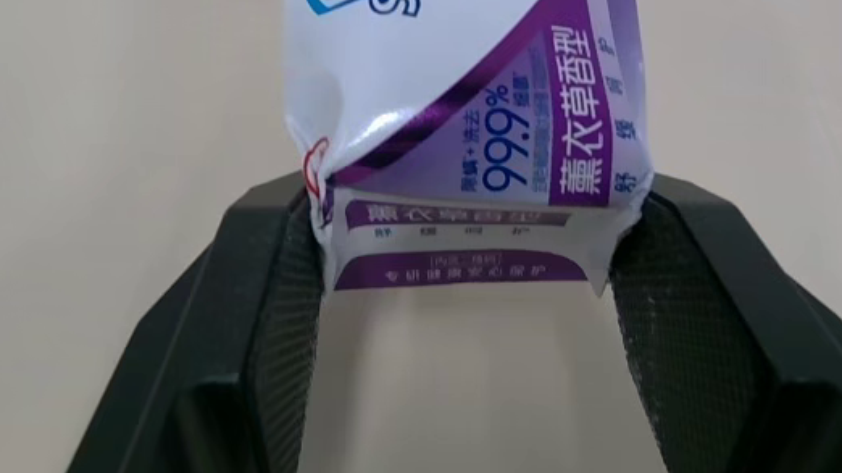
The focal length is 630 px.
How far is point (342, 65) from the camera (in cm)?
8.1
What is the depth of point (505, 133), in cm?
7.7
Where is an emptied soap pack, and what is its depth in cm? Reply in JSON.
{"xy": [466, 66], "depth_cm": 7.9}
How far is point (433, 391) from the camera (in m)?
0.103
